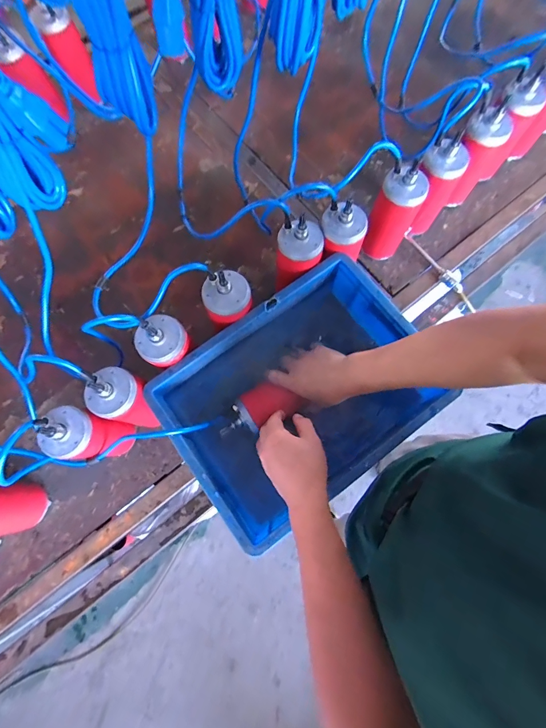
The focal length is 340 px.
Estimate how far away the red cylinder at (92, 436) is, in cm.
55.9
